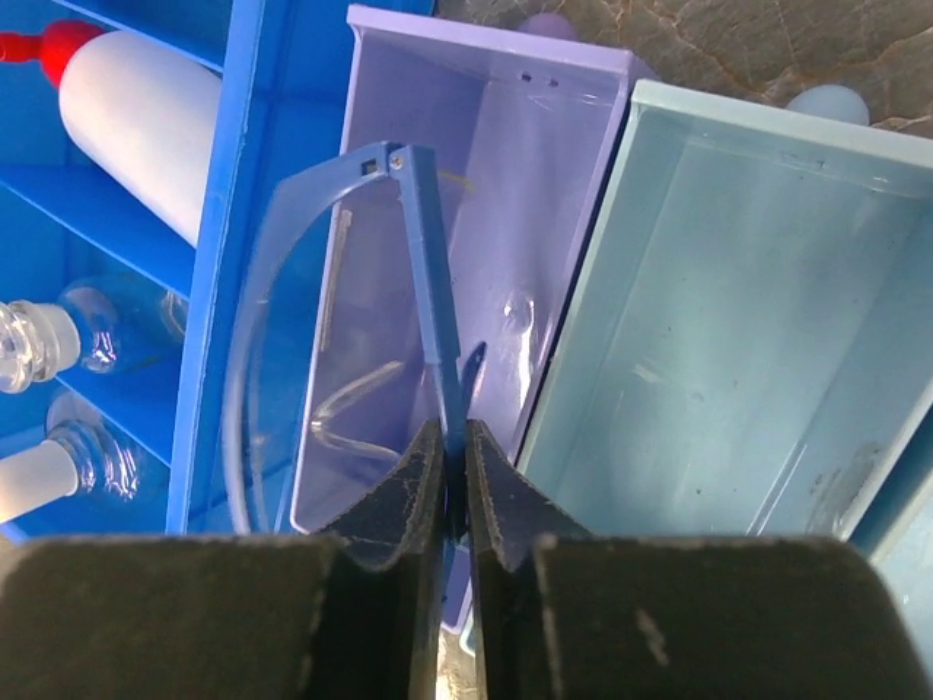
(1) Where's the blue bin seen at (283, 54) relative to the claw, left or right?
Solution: left
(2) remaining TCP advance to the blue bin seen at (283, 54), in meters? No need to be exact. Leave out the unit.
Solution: 0.08
